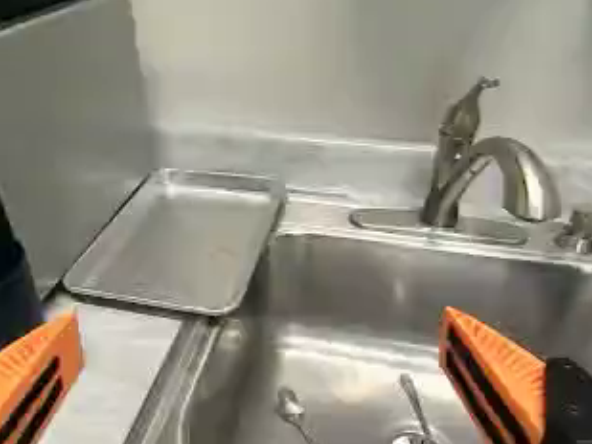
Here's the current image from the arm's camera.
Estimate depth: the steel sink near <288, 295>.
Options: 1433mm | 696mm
696mm
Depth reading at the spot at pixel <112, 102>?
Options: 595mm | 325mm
595mm
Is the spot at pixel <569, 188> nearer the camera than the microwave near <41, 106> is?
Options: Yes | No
No
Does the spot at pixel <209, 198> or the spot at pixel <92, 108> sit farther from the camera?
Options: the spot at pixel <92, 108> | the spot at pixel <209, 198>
the spot at pixel <209, 198>
